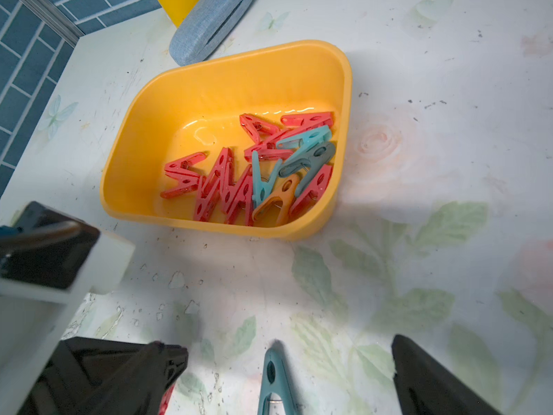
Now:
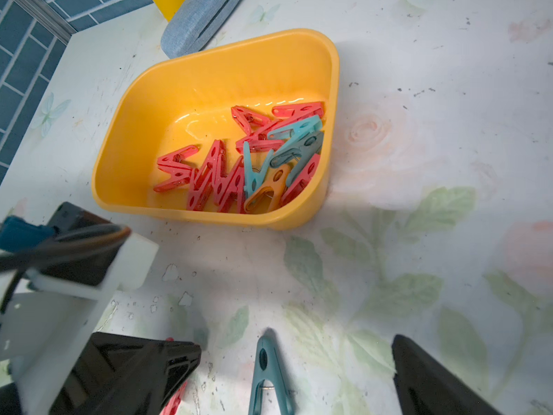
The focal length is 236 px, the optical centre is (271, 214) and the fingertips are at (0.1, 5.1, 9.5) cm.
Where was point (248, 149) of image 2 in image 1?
[256, 158]
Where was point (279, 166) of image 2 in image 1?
[288, 176]
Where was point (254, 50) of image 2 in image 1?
[265, 60]
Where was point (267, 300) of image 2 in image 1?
[275, 312]
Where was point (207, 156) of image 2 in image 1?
[215, 163]
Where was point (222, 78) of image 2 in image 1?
[231, 86]
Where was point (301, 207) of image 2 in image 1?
[313, 221]
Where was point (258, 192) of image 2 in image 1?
[266, 201]
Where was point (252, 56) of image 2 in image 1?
[262, 66]
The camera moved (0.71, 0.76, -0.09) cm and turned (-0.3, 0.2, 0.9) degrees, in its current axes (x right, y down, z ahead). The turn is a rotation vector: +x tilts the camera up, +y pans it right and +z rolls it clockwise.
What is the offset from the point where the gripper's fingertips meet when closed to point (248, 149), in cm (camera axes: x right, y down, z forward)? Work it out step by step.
Same point in image 1: (256, 158)
Lens distortion: small
Corrected for the turn = (256, 158) rotated by (0.3, -0.2, -0.9) degrees = (254, 157)
Disparity in y = 157 - 149 = 8 px, too small to triangulate
Depth: about 24.4 cm
Right of the camera: about -2.4 cm
Down from the camera: about -6.3 cm
Offset = (right, down, depth) - fingertips = (-2.4, -6.3, 24.4) - (0.1, 5.1, 9.5) = (-2.5, -11.4, 14.9) cm
Between the fingers? no
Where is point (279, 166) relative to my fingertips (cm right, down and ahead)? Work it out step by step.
Same point in image 1: (288, 176)
Lens distortion: small
Corrected for the turn = (288, 176) rotated by (0.3, -0.2, -0.9) degrees = (287, 174)
Disparity in x = 287 - 279 = 8 px, too small to triangulate
Depth: about 23.5 cm
Right of the camera: about 0.8 cm
Down from the camera: about -4.4 cm
Offset = (right, down, depth) - fingertips = (0.8, -4.4, 23.5) - (0.1, 5.1, 9.5) = (0.7, -9.5, 14.0) cm
Between the fingers? no
